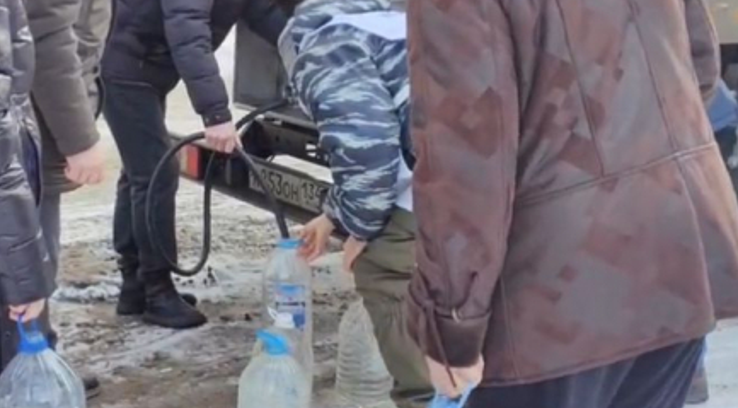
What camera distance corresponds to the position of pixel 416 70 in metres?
2.01

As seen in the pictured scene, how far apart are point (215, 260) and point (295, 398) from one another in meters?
2.23

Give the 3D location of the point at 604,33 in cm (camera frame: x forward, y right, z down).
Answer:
(203, 39, -29)

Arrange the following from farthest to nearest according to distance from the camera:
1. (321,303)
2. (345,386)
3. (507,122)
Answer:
(321,303) → (345,386) → (507,122)

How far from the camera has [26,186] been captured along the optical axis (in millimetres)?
2363

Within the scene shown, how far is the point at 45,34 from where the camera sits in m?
3.36

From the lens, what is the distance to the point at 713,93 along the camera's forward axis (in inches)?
99.8

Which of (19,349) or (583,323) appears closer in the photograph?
(583,323)

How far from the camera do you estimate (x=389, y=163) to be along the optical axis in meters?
3.14

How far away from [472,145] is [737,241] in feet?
1.90

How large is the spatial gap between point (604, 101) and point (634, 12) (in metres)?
0.17

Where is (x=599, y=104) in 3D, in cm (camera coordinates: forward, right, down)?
(204, 38, -17)

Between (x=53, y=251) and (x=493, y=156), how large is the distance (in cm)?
197

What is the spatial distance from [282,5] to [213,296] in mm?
1314

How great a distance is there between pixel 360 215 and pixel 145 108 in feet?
5.90

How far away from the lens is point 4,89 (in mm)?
2285

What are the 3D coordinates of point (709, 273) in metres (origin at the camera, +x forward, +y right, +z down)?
(2.19, 0.60, 0.12)

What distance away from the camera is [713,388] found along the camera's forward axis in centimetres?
448

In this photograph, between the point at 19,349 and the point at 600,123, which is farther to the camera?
the point at 19,349

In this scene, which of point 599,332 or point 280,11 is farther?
point 280,11

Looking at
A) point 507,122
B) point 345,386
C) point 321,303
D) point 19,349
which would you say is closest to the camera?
point 507,122

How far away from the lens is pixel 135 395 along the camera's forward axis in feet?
13.6

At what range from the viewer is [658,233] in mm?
2088
